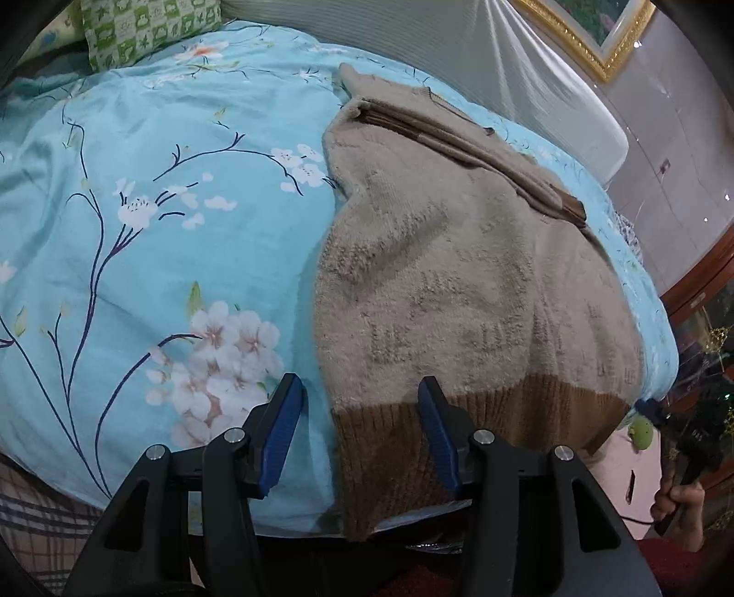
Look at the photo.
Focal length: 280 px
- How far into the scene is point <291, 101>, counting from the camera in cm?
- 24 centimeters.
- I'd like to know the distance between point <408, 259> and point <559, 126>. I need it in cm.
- 90 centimeters.
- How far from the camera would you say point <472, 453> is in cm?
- 7 centimeters.
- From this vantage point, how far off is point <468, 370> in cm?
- 15 centimeters.
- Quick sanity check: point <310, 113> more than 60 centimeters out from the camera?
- No.
